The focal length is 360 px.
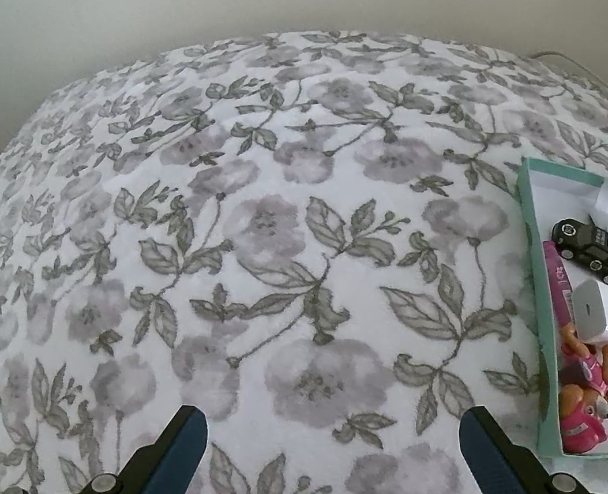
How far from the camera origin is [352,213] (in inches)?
10.82

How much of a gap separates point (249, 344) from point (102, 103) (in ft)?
1.692

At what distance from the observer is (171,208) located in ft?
1.024

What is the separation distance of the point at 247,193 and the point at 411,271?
154 millimetres

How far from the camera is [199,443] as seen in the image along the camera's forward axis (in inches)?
3.81

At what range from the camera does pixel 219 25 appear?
52.3 cm

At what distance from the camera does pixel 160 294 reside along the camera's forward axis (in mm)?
263

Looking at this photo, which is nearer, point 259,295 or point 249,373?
point 249,373

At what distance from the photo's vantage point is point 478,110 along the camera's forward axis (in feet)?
1.073

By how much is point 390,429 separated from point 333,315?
3.28 inches

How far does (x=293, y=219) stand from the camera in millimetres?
280

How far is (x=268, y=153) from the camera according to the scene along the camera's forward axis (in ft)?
1.080

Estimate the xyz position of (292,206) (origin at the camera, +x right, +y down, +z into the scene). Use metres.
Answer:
(-0.009, -0.033, 0.288)

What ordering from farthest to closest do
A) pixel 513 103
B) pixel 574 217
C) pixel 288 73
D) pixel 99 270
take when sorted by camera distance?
pixel 288 73 → pixel 513 103 → pixel 99 270 → pixel 574 217

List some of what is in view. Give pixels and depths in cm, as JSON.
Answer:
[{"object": "floral bedspread", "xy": [217, 265], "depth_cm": 26.8}]

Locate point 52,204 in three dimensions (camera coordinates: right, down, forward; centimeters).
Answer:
(-31.9, -7.0, 36.9)

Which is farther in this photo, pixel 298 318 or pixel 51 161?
pixel 51 161

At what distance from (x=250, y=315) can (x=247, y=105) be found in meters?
0.256
